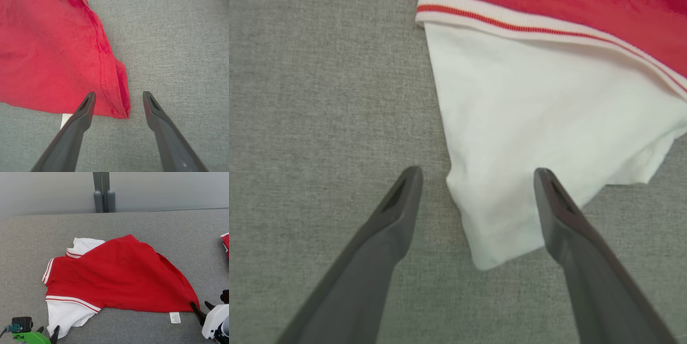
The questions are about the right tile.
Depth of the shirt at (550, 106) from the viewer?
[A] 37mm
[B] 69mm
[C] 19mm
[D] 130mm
[D] 130mm
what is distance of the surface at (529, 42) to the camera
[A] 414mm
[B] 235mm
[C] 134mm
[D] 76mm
[C] 134mm
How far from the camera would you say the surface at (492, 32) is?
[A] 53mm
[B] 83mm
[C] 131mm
[C] 131mm
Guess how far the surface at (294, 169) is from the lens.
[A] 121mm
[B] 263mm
[A] 121mm
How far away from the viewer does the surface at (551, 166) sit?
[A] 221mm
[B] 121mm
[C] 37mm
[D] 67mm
[B] 121mm
